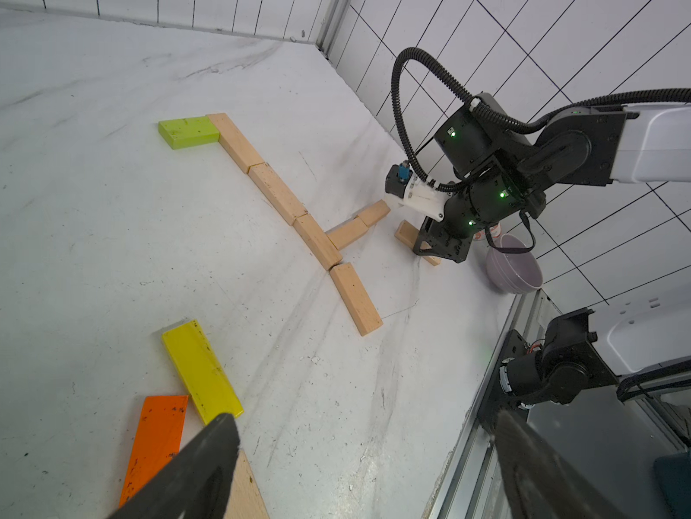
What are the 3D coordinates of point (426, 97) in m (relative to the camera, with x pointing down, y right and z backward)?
(-0.344, 0.184, -0.653)

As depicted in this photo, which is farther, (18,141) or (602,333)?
(602,333)

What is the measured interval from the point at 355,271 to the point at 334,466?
0.203 meters

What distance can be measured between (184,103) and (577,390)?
0.615 meters

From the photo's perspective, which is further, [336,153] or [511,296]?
[511,296]

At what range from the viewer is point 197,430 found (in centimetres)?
24.0

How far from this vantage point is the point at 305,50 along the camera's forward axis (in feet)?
2.138

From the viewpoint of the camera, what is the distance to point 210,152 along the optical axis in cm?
38.8

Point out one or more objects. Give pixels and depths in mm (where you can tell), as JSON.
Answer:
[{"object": "purple bowl", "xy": [513, 266]}, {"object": "yellow block", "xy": [201, 368], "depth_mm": 251}]

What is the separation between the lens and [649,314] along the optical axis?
294 millimetres

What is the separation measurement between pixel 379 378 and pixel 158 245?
0.890 feet

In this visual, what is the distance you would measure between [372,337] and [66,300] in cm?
29.1

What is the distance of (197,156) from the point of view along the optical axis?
0.374m

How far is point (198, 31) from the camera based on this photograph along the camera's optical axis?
50.6cm

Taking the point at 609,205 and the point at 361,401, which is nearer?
the point at 361,401

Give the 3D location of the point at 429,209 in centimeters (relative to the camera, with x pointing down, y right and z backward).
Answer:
(-6.4, 11.7, -39.5)

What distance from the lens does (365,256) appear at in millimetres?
431

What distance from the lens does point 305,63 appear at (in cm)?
62.5
